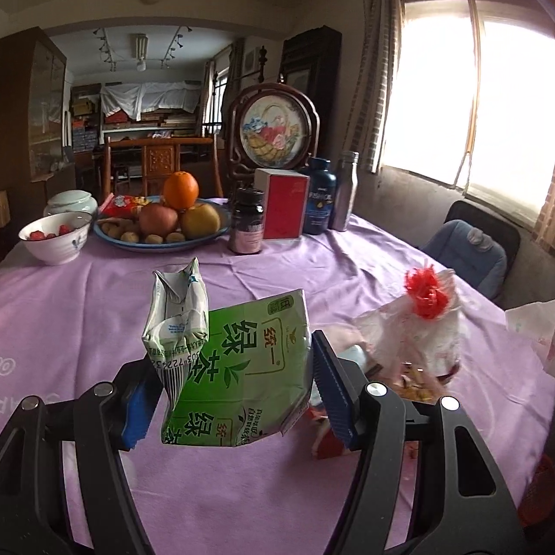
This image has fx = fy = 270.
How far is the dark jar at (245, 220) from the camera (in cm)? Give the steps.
Real size ≈ 5.6 cm
Endpoints: (231, 220), (262, 222)
Size in the image = √((262 - 231)² + (222 - 220)²) = 31 px
Distance from the camera = focal length · real size / size in the image = 270 · 5.6 / 31 = 48.8 cm
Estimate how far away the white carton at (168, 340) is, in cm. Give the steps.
Real size ≈ 2.3 cm
Endpoints: (141, 340), (208, 340)
Size in the image = 208 - 141 = 67 px
Distance from the camera = focal length · real size / size in the image = 270 · 2.3 / 67 = 9.3 cm
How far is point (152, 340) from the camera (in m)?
0.09
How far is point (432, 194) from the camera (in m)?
1.08
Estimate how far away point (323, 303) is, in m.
0.36
